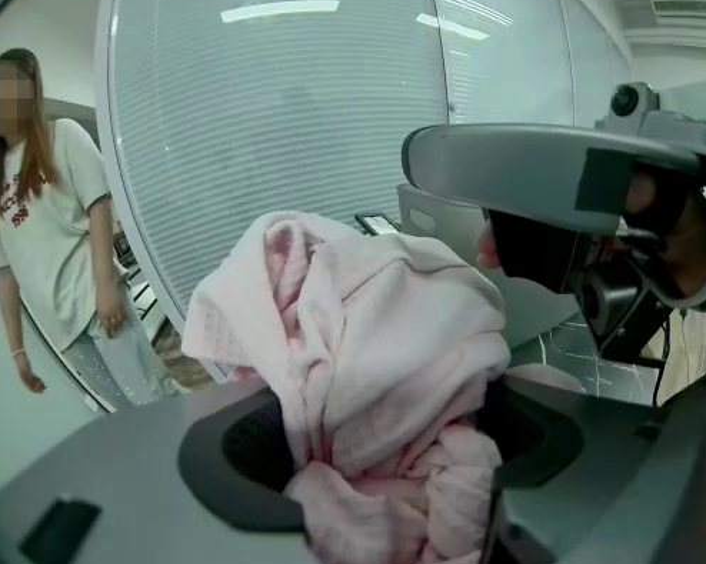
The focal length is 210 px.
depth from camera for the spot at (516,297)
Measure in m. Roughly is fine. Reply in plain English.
The distance between the lens and the spot at (516,297) is 0.25 m.
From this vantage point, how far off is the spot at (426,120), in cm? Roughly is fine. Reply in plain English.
The spot at (426,120) has a depth from the camera of 60 cm.
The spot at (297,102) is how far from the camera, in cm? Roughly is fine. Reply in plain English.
The depth of the spot at (297,102) is 49 cm.
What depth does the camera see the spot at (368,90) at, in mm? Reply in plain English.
In this image, the depth of the spot at (368,90) is roughly 517 mm.
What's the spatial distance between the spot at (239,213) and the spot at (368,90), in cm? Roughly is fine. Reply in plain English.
The spot at (239,213) and the spot at (368,90) are 54 cm apart.
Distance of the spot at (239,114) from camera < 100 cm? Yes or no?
yes
